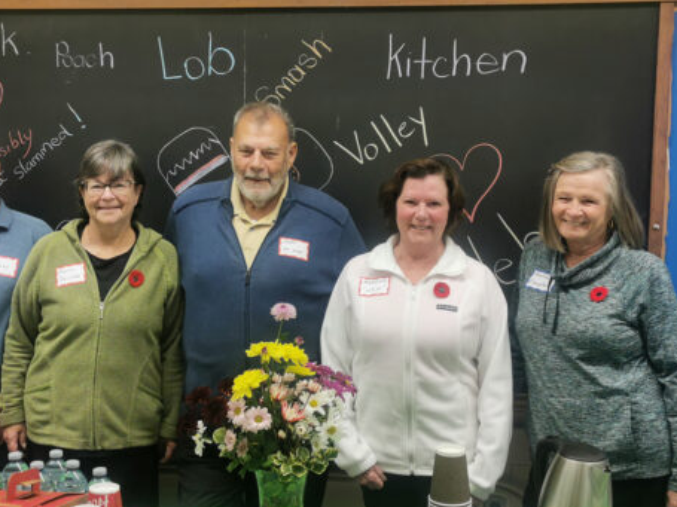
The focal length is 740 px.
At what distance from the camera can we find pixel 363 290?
208cm

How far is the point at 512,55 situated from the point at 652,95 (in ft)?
1.57

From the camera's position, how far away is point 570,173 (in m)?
2.14

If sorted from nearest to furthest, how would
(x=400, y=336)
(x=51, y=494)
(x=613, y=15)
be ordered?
(x=51, y=494), (x=400, y=336), (x=613, y=15)

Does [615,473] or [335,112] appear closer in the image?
[615,473]

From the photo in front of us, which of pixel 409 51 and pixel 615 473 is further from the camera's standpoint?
pixel 409 51

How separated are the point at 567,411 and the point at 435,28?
1327 millimetres

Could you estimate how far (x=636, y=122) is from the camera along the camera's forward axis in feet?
8.37

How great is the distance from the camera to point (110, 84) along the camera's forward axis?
2607mm

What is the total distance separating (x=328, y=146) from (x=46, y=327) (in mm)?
1130

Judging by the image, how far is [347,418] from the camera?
6.65ft

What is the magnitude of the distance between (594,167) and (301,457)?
47.8 inches

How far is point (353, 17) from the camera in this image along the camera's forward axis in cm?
256

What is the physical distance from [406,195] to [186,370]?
851 mm

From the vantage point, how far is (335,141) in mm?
2604

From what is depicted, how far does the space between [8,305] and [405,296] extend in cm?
123

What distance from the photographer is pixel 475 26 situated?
254cm

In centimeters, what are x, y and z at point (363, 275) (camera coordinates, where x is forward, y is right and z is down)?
(210, 7, 6)

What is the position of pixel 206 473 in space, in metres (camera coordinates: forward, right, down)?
(2.24, -0.41, 0.68)

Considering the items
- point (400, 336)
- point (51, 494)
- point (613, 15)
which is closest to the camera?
point (51, 494)

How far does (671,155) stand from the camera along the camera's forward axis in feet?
8.37

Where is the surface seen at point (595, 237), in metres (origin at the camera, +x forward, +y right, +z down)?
(2.15, 0.73, -0.05)

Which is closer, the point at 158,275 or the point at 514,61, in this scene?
the point at 158,275
